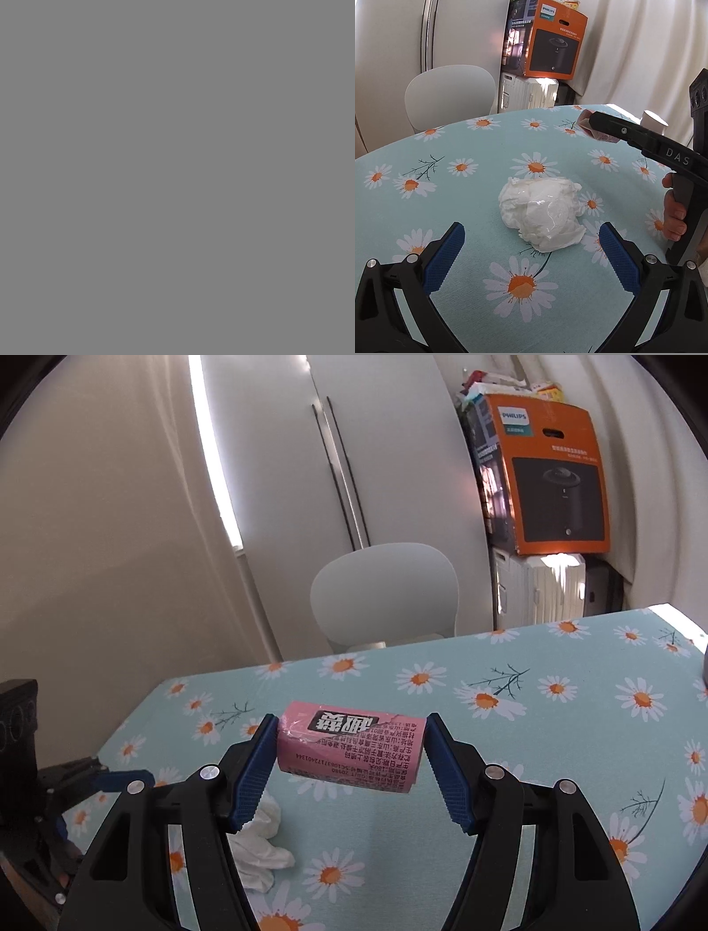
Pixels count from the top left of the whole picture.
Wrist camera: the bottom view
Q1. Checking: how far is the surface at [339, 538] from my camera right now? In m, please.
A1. 1.003 meters.

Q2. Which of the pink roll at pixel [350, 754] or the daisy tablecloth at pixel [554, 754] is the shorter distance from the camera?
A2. The pink roll.

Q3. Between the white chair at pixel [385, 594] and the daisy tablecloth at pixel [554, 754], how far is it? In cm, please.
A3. 59.1 centimeters.

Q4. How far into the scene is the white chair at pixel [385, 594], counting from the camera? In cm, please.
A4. 69.4 centimeters.

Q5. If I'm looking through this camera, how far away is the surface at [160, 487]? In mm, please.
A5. 479 millimeters.

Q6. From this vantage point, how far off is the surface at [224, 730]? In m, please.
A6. 0.281 meters.

